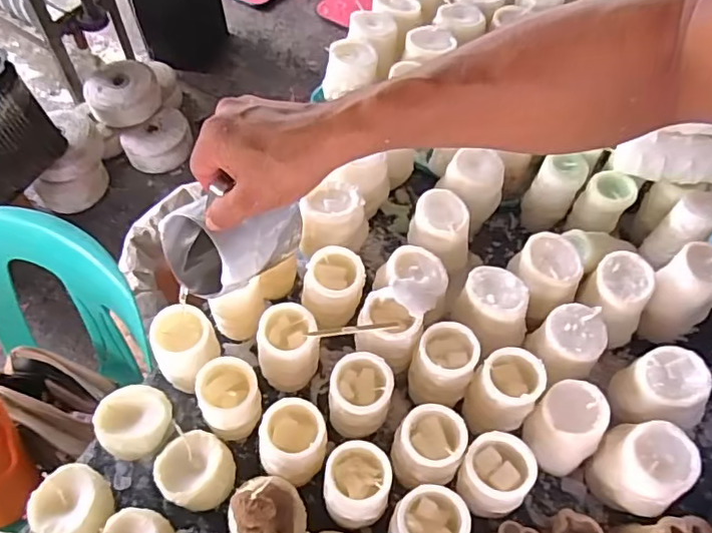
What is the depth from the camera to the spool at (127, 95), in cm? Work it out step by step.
Opposite edges: (83, 95), (162, 95)
Physical span across the view ≈ 23.4 cm
Apparent span = 162 - 83 = 79 px
Focal length ≈ 560 px
Distance from the camera = focal length * physical span / apparent span = 560 * 23.4 / 79 = 165.9 cm
